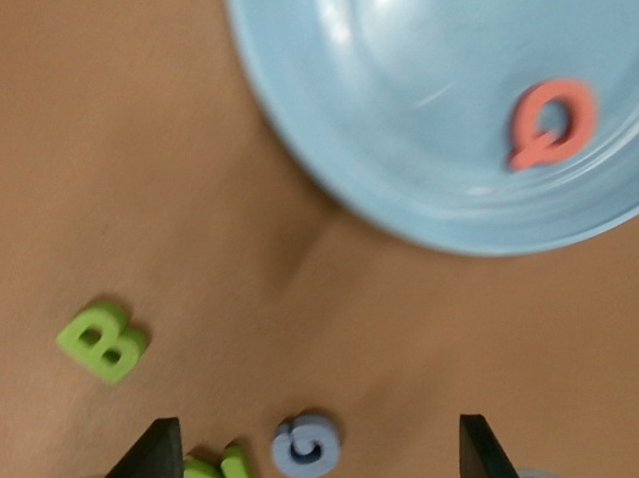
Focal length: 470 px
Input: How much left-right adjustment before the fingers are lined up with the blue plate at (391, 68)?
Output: right 2.6 centimeters
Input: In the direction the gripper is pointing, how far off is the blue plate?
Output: 2.8 centimeters
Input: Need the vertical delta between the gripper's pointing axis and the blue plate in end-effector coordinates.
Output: up 12.7 centimeters
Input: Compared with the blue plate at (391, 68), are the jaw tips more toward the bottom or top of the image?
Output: bottom
